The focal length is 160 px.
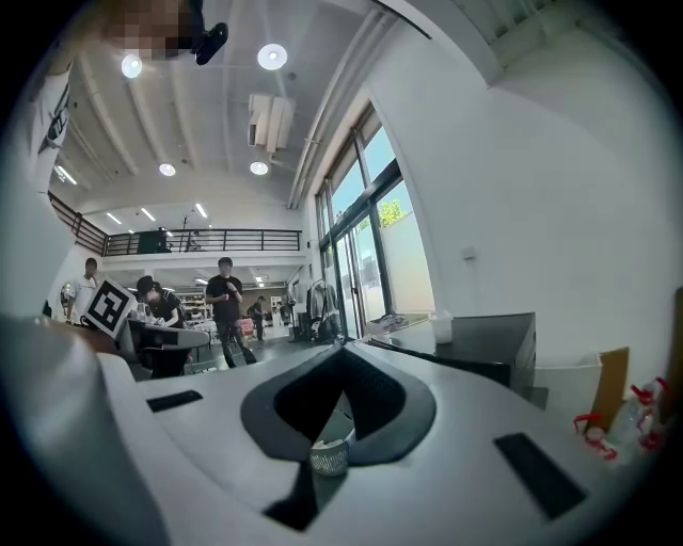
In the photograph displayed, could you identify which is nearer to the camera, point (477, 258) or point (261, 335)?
point (477, 258)

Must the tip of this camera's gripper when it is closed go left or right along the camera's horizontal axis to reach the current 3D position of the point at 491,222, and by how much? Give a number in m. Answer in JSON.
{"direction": "right", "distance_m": 0.978}

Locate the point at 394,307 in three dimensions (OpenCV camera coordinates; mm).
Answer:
(689, 567, 2197)

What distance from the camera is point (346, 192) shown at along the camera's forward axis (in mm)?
3363

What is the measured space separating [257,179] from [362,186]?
4709 mm

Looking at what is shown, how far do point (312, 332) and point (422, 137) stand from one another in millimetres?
4292

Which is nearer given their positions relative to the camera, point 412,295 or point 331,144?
point 412,295

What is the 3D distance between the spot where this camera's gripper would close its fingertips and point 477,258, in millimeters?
1263

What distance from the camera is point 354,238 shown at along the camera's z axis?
3.100 meters

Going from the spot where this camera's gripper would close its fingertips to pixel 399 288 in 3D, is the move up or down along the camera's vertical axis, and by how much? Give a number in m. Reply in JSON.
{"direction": "down", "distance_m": 0.227}

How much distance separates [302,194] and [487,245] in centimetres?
571.7

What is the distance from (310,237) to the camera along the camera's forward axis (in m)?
4.969

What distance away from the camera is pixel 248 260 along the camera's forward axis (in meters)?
5.072

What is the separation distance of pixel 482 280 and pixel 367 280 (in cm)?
194.5

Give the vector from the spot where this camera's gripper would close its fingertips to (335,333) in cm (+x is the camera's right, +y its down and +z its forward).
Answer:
(-22.6, 145.2, 342.5)

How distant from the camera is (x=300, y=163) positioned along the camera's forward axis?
401.1 centimetres

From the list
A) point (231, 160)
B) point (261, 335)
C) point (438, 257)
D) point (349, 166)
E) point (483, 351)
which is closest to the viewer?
point (483, 351)

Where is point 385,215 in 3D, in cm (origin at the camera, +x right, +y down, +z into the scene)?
(58.7, -76.3, 226.5)

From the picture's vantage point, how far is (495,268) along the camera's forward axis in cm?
83.4

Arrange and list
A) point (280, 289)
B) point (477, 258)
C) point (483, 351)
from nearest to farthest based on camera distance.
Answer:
point (483, 351) < point (477, 258) < point (280, 289)

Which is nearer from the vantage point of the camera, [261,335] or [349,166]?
[349,166]

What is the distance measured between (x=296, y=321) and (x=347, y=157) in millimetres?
4738

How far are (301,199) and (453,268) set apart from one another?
575.5cm

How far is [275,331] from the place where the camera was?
553.1 centimetres

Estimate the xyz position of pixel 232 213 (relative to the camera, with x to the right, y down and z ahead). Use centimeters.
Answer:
(-402.5, -191.5, 485.0)

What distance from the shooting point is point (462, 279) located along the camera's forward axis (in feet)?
3.465

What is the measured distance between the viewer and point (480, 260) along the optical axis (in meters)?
0.928
